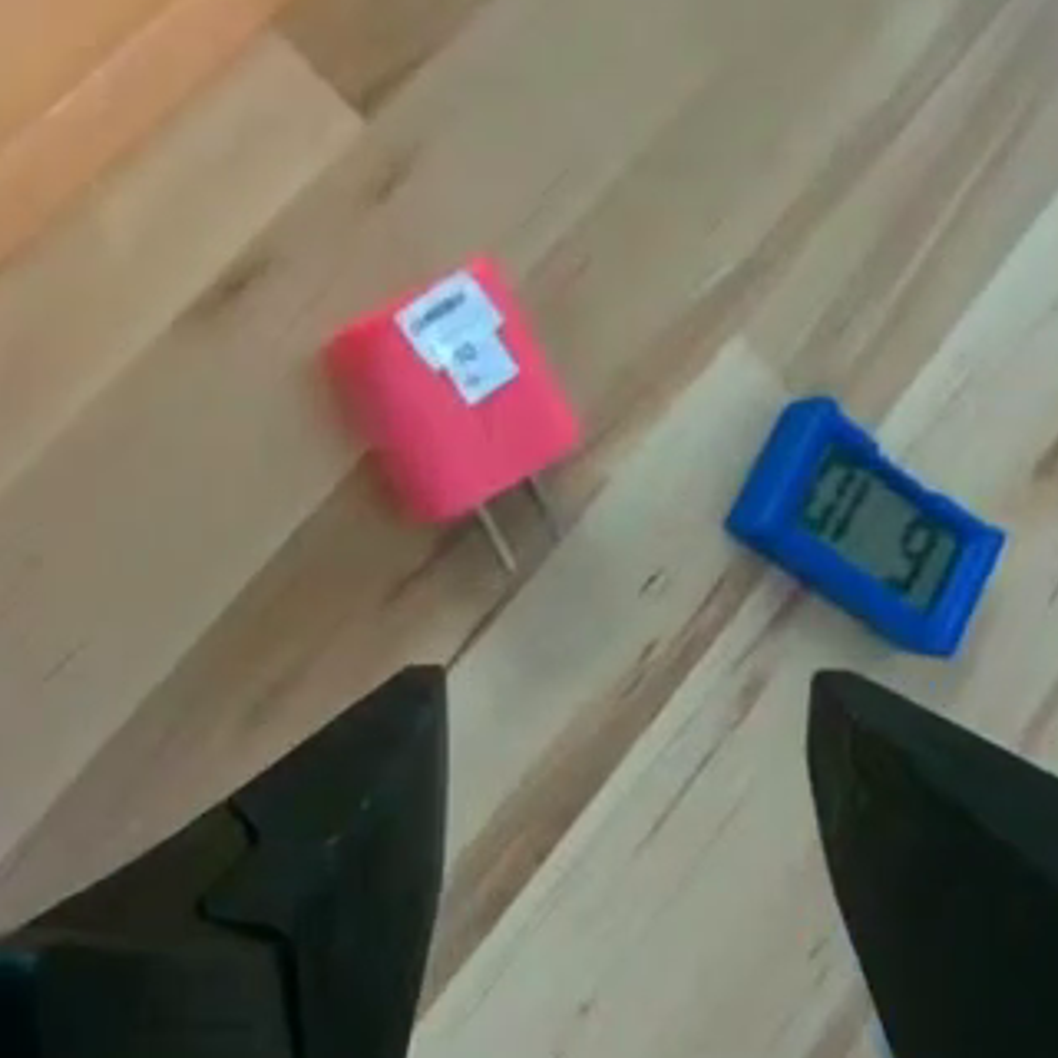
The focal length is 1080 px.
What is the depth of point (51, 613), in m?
0.197
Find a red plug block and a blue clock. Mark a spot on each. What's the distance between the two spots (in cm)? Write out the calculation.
Red plug block: at (454, 388), depth ~ 18.8 cm
Blue clock: at (871, 530), depth ~ 24.8 cm
Offset across the image ~ 9.5 cm
Depth offset = 24.8 - 18.8 = 6.0 cm
Straight-line distance = sqrt(offset across the image**2 + depth offset**2) = sqrt(9.5**2 + 6.0**2) = 11.2 cm
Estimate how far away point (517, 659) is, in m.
0.230
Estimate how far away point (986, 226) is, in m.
0.272
